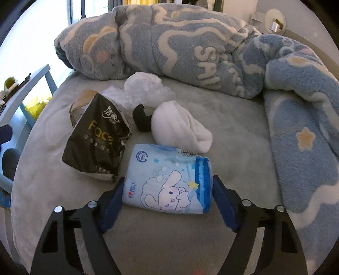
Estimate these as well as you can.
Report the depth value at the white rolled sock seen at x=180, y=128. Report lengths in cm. 12.0 cm
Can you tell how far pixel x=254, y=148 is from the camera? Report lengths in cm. 15.5 cm
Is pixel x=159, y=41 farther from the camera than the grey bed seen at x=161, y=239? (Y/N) Y
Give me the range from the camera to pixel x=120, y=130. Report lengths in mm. 120 mm
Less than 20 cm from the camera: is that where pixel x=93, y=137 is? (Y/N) Y
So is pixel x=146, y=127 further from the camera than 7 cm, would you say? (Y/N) Y
